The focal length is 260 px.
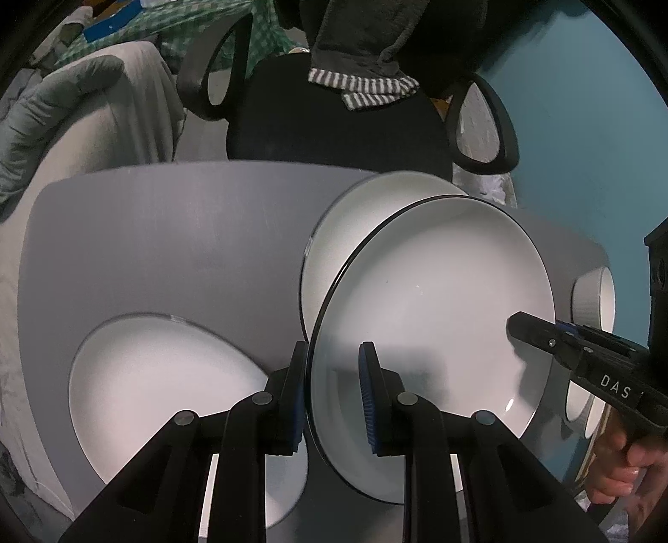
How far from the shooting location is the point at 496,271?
0.162 metres

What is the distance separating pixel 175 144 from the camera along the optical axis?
2.498ft

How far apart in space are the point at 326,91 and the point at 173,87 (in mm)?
654

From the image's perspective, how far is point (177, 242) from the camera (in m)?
0.145

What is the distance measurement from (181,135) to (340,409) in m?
1.073

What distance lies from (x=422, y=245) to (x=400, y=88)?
0.492 metres

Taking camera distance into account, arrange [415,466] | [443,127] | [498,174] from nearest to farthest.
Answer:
1. [415,466]
2. [498,174]
3. [443,127]

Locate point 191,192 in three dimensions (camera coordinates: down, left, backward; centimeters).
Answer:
(-5.4, 9.6, -15.1)

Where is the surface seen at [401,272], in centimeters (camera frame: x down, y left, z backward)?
(0.0, -3.8, -14.4)

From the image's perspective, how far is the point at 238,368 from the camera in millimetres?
141

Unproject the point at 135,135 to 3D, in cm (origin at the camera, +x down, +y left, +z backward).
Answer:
(-39.4, 56.2, -50.3)

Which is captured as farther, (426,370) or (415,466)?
(426,370)

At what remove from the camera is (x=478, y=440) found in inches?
2.11

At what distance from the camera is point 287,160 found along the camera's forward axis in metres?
0.397

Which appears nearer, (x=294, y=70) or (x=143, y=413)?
(x=143, y=413)

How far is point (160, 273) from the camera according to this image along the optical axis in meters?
0.140

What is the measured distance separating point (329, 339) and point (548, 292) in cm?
17.2

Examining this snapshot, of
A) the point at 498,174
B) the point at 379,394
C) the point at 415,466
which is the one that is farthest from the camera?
the point at 498,174

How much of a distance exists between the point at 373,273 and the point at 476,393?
0.126m

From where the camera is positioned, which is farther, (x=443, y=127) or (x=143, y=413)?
(x=443, y=127)

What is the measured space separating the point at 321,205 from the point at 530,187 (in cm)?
70.3

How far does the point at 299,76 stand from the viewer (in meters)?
0.424

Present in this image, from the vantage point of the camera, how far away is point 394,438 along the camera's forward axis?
6.2cm
